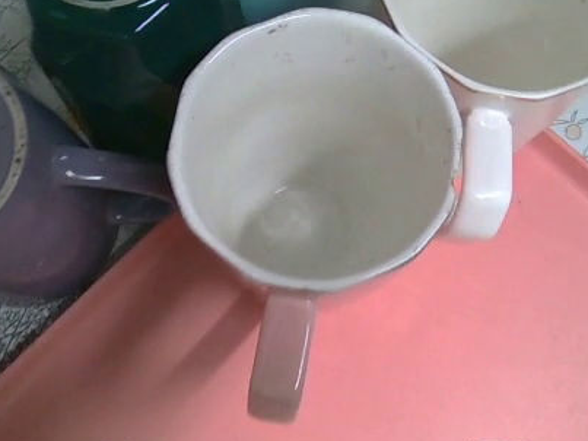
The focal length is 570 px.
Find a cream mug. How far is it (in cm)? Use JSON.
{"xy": [318, 140], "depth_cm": 22.5}
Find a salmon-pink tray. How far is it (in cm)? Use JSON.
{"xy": [577, 338], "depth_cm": 25.9}
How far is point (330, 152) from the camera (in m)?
0.232
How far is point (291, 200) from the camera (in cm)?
25.9
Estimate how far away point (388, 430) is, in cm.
25.1
